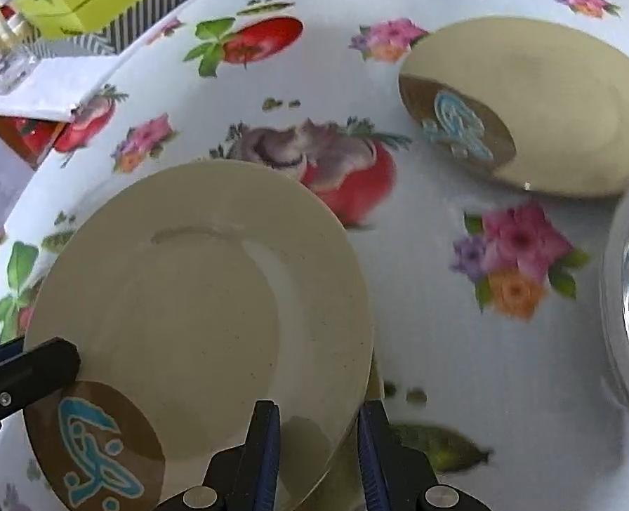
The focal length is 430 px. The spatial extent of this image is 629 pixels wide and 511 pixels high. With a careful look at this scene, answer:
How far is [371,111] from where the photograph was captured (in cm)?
22.9

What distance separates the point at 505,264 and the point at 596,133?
9.0cm

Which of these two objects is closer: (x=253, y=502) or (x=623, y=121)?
(x=253, y=502)

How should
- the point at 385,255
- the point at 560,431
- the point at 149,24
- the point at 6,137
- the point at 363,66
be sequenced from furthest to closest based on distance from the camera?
1. the point at 6,137
2. the point at 149,24
3. the point at 363,66
4. the point at 385,255
5. the point at 560,431

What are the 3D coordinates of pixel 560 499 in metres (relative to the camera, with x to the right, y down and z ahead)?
(0.086, 0.082, 0.114)

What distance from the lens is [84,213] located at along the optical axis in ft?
0.853

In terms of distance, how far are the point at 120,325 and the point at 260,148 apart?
125mm

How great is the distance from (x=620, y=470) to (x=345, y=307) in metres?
0.118

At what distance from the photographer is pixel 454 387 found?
0.478 ft

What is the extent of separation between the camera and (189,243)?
16.9cm

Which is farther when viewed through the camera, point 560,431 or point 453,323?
point 453,323

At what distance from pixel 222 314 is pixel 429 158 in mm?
122

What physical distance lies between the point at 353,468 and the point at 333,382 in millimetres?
37

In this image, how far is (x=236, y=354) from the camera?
14.8cm

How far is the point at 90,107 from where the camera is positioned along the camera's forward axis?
33.0cm

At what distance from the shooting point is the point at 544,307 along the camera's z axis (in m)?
0.150

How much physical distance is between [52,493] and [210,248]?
5.96 inches

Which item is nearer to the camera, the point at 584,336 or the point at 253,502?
the point at 253,502

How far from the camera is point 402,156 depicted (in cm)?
20.6

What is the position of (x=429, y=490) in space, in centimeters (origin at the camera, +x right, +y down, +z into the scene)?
(2.3, 4.5, 7.3)

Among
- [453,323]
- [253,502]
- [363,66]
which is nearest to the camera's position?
[253,502]

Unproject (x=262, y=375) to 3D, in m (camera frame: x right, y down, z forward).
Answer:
(-0.018, 0.041, 0.142)

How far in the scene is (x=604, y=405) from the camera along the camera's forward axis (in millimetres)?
125
